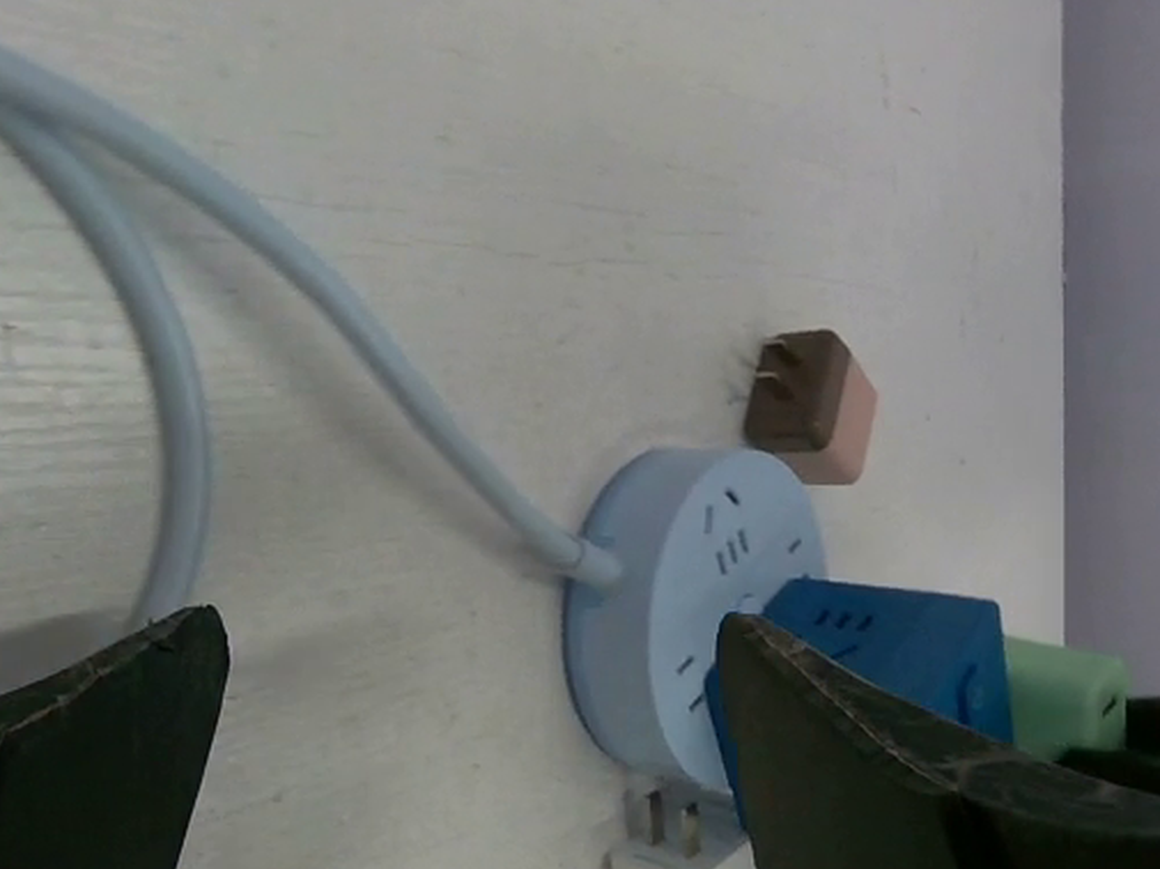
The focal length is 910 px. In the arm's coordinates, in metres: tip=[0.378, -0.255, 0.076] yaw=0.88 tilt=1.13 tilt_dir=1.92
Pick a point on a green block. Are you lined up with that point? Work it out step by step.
Green block: pixel (1071, 693)
Spot straight below the gripper: (278, 612)
Gap right in the image: about 0.185 m
Gap up in the image: about -0.029 m
Image right, in the arm's axes = (cos(yaw), sin(yaw)) = (cos(0.88), sin(0.88)) = (0.637, 0.771)
Image up, in the arm's axes = (-sin(yaw), cos(yaw)) = (-0.771, 0.637)
Move = gap right * image right + gap up * image up = 0.185 * (0.637, 0.771) + (-0.029) * (-0.771, 0.637) = (0.140, 0.124) m
Target = tip + move = (0.378, -0.255) + (0.140, 0.124) = (0.518, -0.131) m
Distance to move = sqrt(0.140^2 + 0.124^2) = 0.187 m
Lined up (within 0.02 m)? 0.187 >= 0.02, so no
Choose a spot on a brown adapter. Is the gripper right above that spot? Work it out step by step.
Brown adapter: pixel (809, 408)
Spot straight below the gripper: (278, 612)
Gap right in the image: about 0.182 m
Gap up in the image: about 0.057 m
Image right, in the arm's axes = (cos(yaw), sin(yaw)) = (cos(0.88), sin(0.88)) = (0.637, 0.771)
Image up, in the arm's axes = (-sin(yaw), cos(yaw)) = (-0.771, 0.637)
Move = gap right * image right + gap up * image up = 0.182 * (0.637, 0.771) + 0.057 * (-0.771, 0.637) = (0.072, 0.177) m
Target = tip + move = (0.378, -0.255) + (0.072, 0.177) = (0.450, -0.078) m
Distance to move = sqrt(0.072^2 + 0.177^2) = 0.191 m
Lined up (within 0.02 m)? 0.191 >= 0.02, so no
